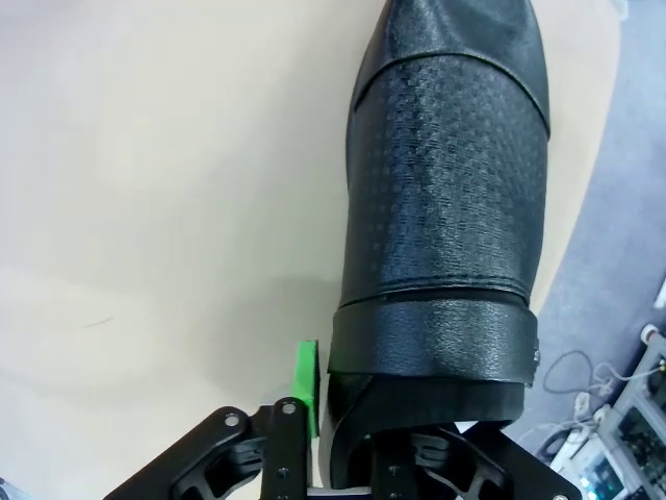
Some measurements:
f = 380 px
> whats closer to the camera the surface at [633, 438] or the surface at [331, 272]
The nearer to the camera, of the surface at [633, 438] and the surface at [331, 272], is the surface at [331, 272].
> Depth of the surface at [59, 333] from the viewer?
The camera sees the surface at [59, 333] at a depth of 198 mm.
> The surface at [632, 184] is how far from the camera?
From where the picture was taken, the surface at [632, 184] is about 1054 mm away.
> Camera-to-surface at [329, 58] range?
The camera sees the surface at [329, 58] at a depth of 144 mm.
> What's the camera depth reading for the surface at [505, 97]?
The scene depth at the surface at [505, 97] is 112 mm.
